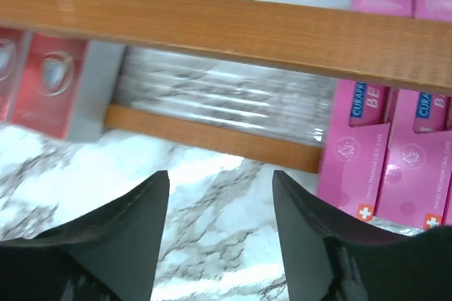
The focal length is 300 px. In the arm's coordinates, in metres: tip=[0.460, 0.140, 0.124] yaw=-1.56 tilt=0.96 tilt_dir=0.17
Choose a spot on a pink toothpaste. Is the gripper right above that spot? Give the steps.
Pink toothpaste: pixel (432, 106)
Where the gripper would land: (253, 170)
Error right in the image ≈ 0.120 m
Error up in the image ≈ 0.041 m
Image right, in the arm's axes = (cos(yaw), sin(yaw)) = (cos(-1.56), sin(-1.56)) = (0.011, -1.000)
Image up, in the arm's axes = (-sin(yaw), cos(yaw)) = (1.000, 0.011)
Move = error right · image right + error up · image up = 0.120 · (0.011, -1.000) + 0.041 · (1.000, 0.011) = (0.042, -0.120) m
Target = tip + move = (0.460, 0.140) + (0.042, -0.120) = (0.502, 0.020) m
Distance to move = √(0.042² + (-0.120)²) = 0.127 m
Lined up (within 0.02 m)? 0.127 ≥ 0.02, so no
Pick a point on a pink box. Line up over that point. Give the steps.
Pink box: pixel (419, 161)
Where the gripper would land: (253, 170)
Error right in the image ≈ 0.110 m
Error up in the image ≈ 0.007 m
Image right, in the arm's axes = (cos(yaw), sin(yaw)) = (cos(-1.56), sin(-1.56)) = (0.011, -1.000)
Image up, in the arm's axes = (-sin(yaw), cos(yaw)) = (1.000, 0.011)
Move = error right · image right + error up · image up = 0.110 · (0.011, -1.000) + 0.007 · (1.000, 0.011) = (0.008, -0.110) m
Target = tip + move = (0.460, 0.140) + (0.008, -0.110) = (0.468, 0.030) m
Distance to move = √(0.008² + (-0.110)²) = 0.110 m
Lined up already (within 0.02 m)? 0.110 ≥ 0.02, so no
